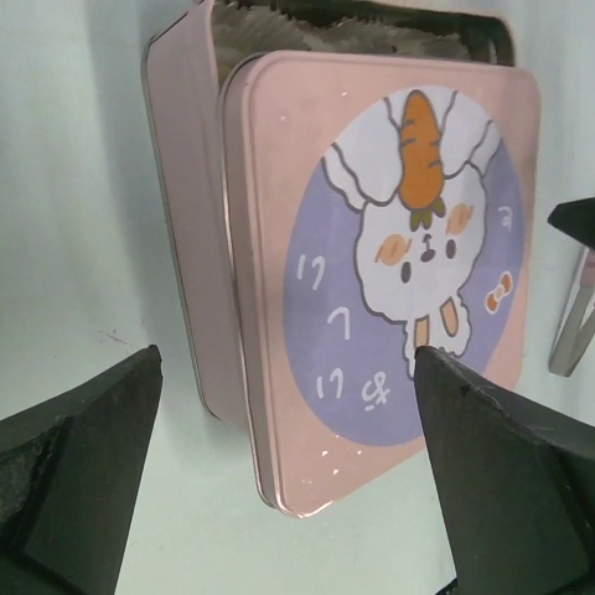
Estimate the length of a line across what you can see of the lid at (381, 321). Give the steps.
Actual size ≈ 17.2 cm
Endpoints: (381, 57), (381, 472)
Apparent size = 472 − 57 = 415 px
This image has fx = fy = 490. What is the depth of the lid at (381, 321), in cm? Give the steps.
Depth = focal length × actual size / apparent size = 490 × 17.2 / 415 = 20.3 cm
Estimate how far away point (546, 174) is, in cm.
38.9
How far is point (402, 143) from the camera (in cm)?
19.4
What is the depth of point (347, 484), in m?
0.204
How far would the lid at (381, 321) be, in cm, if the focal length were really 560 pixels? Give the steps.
Depth = focal length × actual size / apparent size = 560 × 17.2 / 415 = 23.2 cm
